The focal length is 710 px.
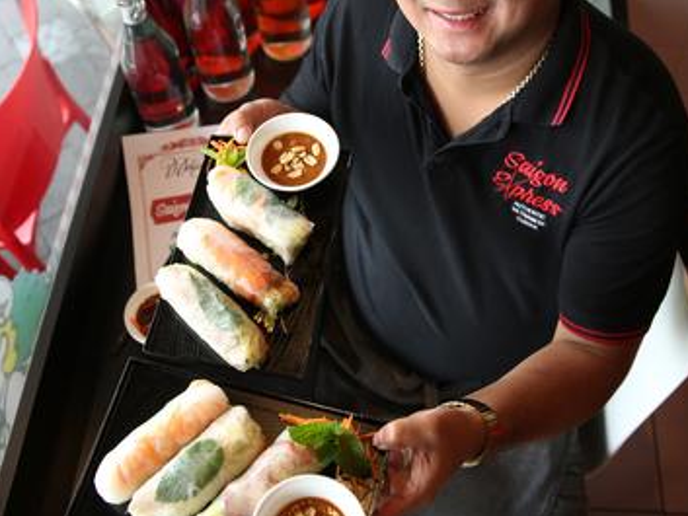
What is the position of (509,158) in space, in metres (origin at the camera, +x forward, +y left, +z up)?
(1.03, -0.24, 0.14)

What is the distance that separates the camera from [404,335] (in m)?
1.27

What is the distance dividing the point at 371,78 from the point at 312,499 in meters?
0.66

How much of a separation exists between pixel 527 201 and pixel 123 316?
27.2 inches

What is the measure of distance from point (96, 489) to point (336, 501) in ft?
1.16

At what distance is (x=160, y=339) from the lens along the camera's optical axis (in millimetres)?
1032

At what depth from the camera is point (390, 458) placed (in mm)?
891

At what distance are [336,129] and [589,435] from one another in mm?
745

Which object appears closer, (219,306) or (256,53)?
(219,306)

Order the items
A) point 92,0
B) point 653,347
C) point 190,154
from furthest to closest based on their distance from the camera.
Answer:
point 92,0
point 190,154
point 653,347

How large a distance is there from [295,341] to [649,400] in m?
0.57

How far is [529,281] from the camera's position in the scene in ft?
3.61

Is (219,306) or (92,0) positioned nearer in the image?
(219,306)

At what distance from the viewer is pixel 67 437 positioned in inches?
44.5

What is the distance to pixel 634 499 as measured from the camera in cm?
190

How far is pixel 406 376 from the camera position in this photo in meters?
1.30

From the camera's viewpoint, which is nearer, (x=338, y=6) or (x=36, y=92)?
(x=338, y=6)

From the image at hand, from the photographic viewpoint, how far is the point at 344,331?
1320 millimetres

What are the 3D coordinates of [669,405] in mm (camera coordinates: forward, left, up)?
(2039, -924, -419)

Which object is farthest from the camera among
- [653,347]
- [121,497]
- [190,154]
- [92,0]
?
[92,0]

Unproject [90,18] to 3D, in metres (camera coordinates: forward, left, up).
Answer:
(2.19, 0.78, 0.74)

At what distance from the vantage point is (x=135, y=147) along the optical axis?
54.6 inches

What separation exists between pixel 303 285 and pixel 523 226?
0.34 m
